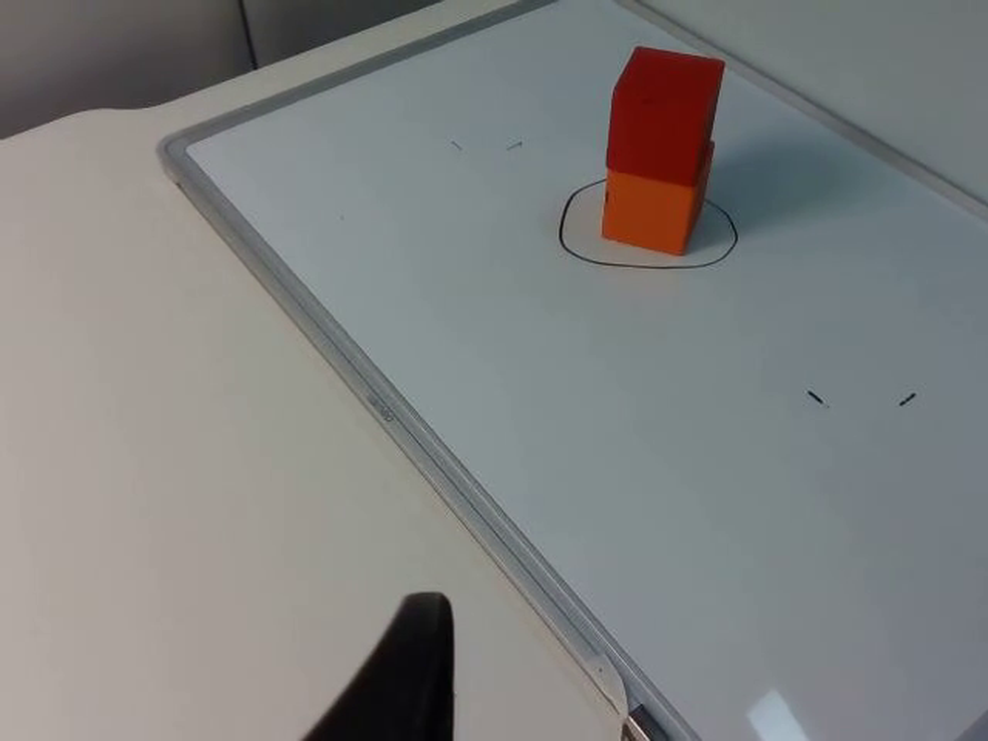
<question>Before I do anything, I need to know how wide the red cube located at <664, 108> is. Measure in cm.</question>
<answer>5.3 cm</answer>
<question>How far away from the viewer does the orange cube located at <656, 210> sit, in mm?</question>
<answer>545 mm</answer>
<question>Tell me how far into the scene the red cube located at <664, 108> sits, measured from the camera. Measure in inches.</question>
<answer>19.6 in</answer>
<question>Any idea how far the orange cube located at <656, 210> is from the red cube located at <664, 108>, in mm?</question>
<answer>64 mm</answer>
